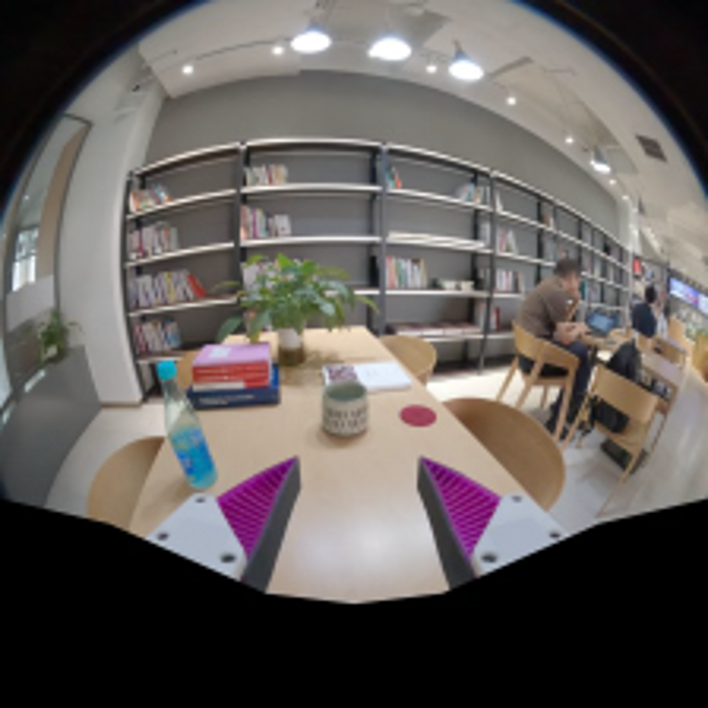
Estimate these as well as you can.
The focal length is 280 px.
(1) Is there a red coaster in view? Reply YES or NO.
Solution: YES.
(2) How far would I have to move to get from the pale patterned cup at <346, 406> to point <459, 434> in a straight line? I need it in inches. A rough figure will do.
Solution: Around 10 inches.
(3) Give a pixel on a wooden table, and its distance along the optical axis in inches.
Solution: <333, 491>, 16 inches
